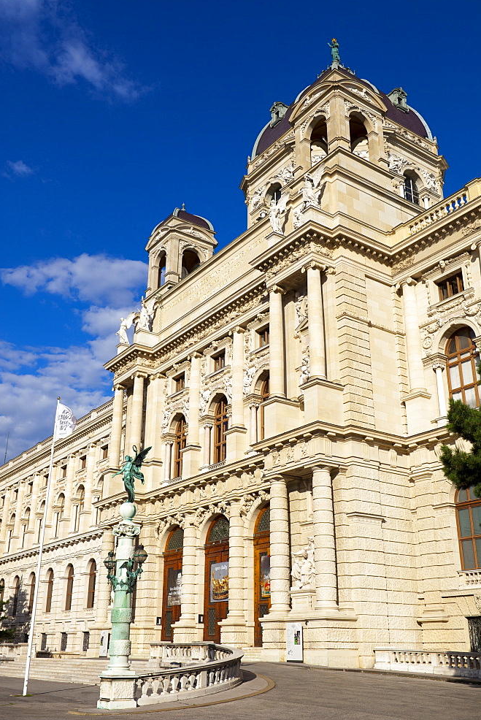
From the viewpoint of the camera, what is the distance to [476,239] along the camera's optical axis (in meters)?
26.9

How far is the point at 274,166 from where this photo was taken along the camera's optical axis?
42553mm

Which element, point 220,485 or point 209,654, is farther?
point 220,485

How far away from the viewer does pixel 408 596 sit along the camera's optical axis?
25.7 metres

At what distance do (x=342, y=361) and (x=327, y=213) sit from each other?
268 inches

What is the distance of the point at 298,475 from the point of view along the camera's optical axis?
1053 inches

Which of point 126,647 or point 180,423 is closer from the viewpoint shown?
point 126,647

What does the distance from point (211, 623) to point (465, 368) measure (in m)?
15.8

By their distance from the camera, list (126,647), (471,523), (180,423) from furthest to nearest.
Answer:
(180,423)
(471,523)
(126,647)

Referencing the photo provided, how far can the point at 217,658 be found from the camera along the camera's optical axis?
21154mm

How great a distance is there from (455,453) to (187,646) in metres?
11.7

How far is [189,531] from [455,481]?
19.9 meters

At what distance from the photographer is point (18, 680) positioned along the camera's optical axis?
27019 mm

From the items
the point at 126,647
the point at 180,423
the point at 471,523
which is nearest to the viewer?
the point at 126,647

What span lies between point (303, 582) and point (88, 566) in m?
27.9

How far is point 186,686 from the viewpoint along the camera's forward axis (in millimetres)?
16705

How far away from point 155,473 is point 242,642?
465 inches

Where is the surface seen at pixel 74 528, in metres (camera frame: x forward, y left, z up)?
(54.43, 12.90, -13.04)

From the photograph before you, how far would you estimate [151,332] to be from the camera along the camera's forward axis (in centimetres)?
4176

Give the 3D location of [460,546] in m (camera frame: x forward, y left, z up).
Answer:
(25.11, -7.89, -6.67)

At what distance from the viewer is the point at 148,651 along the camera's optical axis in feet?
111

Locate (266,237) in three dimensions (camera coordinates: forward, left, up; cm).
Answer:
(3270, -122, 569)

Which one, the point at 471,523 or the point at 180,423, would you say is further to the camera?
the point at 180,423
